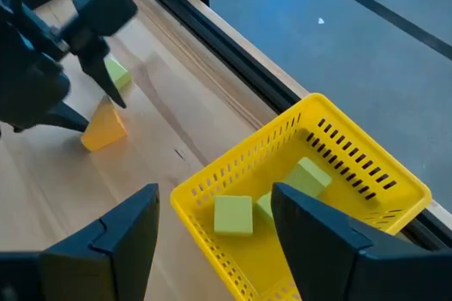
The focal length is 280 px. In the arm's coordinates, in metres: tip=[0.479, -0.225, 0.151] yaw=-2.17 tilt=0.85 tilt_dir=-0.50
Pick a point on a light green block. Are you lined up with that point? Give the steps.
Light green block: pixel (233, 224)
Spot straight below the gripper: (223, 248)
Error right in the image ≈ 0.008 m
Error up in the image ≈ 0.014 m
Image right, in the arm's axes = (cos(yaw), sin(yaw)) = (cos(-2.17), sin(-2.17)) = (-0.564, -0.826)
Image up, in the arm's axes = (-sin(yaw), cos(yaw)) = (0.826, -0.564)
Move = error right × image right + error up × image up = 0.008 × (-0.564, -0.826) + 0.014 × (0.826, -0.564) = (0.007, -0.015) m
Target = tip + move = (0.479, -0.225) + (0.007, -0.015) = (0.486, -0.240) m
Distance to move = √(0.007² + (-0.015)²) = 0.017 m
Lined up (within 0.02 m)? 0.017 < 0.02, so yes
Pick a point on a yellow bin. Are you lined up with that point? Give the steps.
Yellow bin: pixel (374, 190)
Spot straight below the gripper: (223, 248)
Error right in the image ≈ 0.126 m
Error up in the image ≈ 0.041 m
Image right, in the arm's axes = (cos(yaw), sin(yaw)) = (cos(-2.17), sin(-2.17)) = (-0.564, -0.826)
Image up, in the arm's axes = (-sin(yaw), cos(yaw)) = (0.826, -0.564)
Move = error right × image right + error up × image up = 0.126 × (-0.564, -0.826) + 0.041 × (0.826, -0.564) = (-0.037, -0.127) m
Target = tip + move = (0.479, -0.225) + (-0.037, -0.127) = (0.442, -0.352) m
Distance to move = √((-0.037)² + (-0.127)²) = 0.132 m
Lined up (within 0.02 m)? 0.132 ≥ 0.02, so no
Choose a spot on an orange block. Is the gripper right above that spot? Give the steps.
Orange block: pixel (105, 130)
Spot straight below the gripper: (223, 248)
Error right in the image ≈ -0.114 m
Error up in the image ≈ 0.111 m
Image right, in the arm's axes = (cos(yaw), sin(yaw)) = (cos(-2.17), sin(-2.17)) = (-0.564, -0.826)
Image up, in the arm's axes = (-sin(yaw), cos(yaw)) = (0.826, -0.564)
Move = error right × image right + error up × image up = -0.114 × (-0.564, -0.826) + 0.111 × (0.826, -0.564) = (0.156, 0.032) m
Target = tip + move = (0.479, -0.225) + (0.156, 0.032) = (0.635, -0.193) m
Distance to move = √(0.156² + 0.032²) = 0.159 m
Lined up (within 0.02 m)? 0.159 ≥ 0.02, so no
